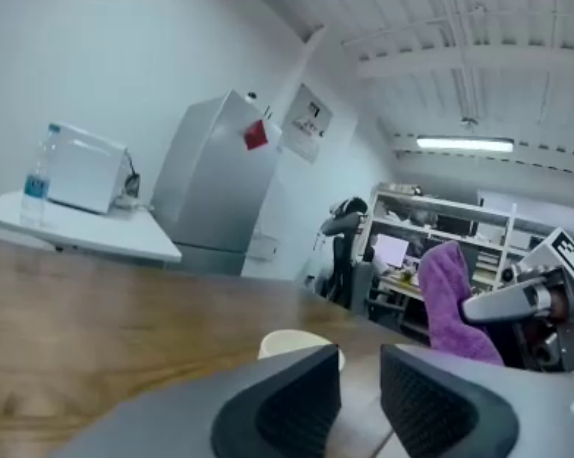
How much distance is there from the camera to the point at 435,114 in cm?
232.1

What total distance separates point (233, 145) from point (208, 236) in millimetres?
529

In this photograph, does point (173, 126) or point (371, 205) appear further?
point (371, 205)

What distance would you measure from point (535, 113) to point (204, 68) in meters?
3.300

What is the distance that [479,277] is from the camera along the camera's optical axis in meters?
1.834

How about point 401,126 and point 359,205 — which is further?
point 401,126

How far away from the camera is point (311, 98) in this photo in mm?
1978

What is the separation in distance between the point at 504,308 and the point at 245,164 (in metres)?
1.389

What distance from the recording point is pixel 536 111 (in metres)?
1.246

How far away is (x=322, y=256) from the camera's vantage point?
2582 millimetres

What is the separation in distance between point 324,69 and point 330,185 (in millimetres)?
1221

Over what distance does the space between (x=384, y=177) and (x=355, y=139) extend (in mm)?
1041

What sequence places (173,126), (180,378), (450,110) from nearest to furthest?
(180,378)
(173,126)
(450,110)

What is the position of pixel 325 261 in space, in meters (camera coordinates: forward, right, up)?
(2.630, 0.457, -0.391)

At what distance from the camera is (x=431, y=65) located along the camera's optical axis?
59.78 inches

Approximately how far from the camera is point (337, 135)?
2.299 m

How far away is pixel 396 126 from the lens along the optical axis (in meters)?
3.013

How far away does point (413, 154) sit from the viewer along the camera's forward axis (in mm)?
3402

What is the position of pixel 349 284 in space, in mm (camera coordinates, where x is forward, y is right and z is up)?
(1378, 395, -369)

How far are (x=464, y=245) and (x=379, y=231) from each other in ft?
4.508

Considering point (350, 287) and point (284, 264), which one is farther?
point (284, 264)

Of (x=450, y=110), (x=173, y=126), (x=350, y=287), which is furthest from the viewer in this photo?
(x=450, y=110)

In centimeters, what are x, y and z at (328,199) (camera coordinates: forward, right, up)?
(244.4, 45.6, 33.2)
